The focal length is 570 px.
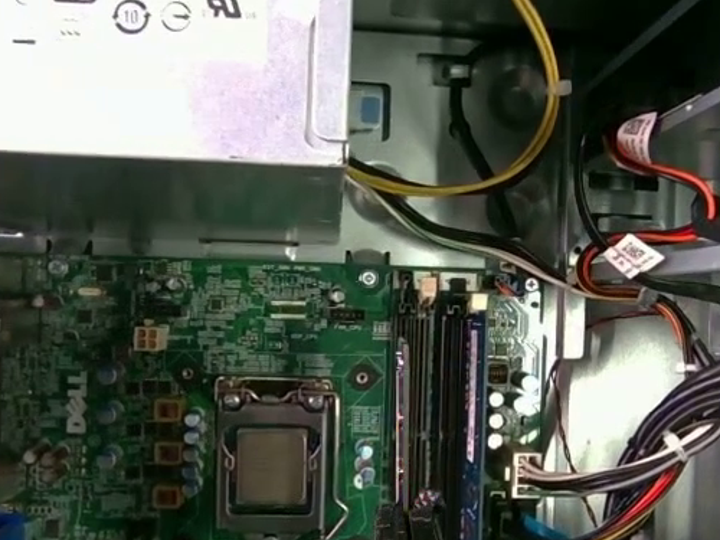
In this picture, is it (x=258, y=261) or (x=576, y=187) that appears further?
(x=258, y=261)

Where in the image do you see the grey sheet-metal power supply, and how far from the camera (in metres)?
(130, 95), 0.108 metres

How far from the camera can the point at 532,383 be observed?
0.803ft

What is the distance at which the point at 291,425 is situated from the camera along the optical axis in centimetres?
24.0

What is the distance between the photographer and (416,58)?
10.61 inches

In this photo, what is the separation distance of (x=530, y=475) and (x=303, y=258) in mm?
133

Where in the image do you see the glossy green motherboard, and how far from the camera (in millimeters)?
(130, 326), 244 millimeters

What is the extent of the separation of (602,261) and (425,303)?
0.239ft

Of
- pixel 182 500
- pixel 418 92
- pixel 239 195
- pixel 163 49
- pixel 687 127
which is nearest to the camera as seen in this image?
pixel 163 49

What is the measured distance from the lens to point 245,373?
0.246 metres

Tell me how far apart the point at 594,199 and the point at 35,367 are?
259mm

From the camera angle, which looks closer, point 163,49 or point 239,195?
point 163,49

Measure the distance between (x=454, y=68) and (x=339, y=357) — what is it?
5.55 inches

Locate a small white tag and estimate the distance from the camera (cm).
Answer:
(625, 257), 18.7 cm

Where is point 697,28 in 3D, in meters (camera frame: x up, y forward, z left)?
(0.077, 0.183, -0.108)

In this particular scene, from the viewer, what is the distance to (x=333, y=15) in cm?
11.1

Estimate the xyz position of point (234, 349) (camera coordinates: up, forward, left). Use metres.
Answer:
(-0.034, 0.247, 0.054)

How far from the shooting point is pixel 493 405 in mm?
238

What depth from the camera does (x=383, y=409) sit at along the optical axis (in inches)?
9.78

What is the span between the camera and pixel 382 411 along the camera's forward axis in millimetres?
248
